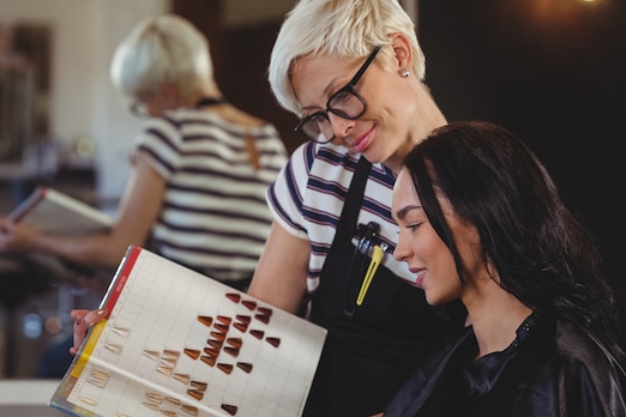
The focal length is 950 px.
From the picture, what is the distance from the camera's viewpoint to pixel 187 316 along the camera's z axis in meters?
1.76

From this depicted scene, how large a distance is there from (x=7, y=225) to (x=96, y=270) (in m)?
0.33

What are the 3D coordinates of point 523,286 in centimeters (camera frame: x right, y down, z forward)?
(34, 13, 155)

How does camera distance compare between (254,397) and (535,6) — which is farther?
(535,6)

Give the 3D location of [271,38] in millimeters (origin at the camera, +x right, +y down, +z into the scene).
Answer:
(-298, -1224, 6854)

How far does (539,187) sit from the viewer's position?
1574 mm

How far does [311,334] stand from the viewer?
188cm

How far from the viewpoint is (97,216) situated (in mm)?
3171

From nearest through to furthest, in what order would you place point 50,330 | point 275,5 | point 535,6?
point 535,6
point 50,330
point 275,5

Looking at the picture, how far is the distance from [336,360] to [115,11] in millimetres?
4962

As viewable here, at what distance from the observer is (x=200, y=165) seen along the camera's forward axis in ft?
9.58

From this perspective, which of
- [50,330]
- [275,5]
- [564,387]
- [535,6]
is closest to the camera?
[564,387]

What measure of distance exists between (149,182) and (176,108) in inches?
12.6

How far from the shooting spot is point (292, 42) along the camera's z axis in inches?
70.4

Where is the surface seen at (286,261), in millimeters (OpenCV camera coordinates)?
(-56, 110, 1952)

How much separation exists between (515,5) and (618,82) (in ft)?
1.50

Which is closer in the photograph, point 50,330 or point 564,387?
point 564,387

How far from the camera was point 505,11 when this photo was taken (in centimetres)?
341

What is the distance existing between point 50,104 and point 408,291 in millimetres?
8787

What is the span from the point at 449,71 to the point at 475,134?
1.86 metres

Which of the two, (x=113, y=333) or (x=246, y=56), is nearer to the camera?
(x=113, y=333)

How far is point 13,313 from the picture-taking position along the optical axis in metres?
4.74

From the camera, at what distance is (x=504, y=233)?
154 cm
